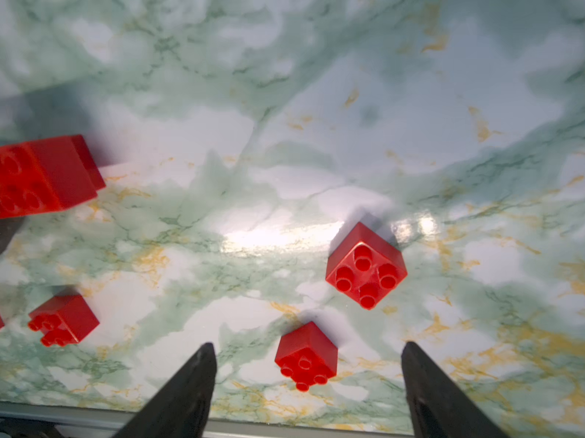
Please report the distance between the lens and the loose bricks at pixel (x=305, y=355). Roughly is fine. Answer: I'd estimate 0.16 m.
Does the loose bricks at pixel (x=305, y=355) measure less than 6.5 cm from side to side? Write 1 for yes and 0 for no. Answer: 1
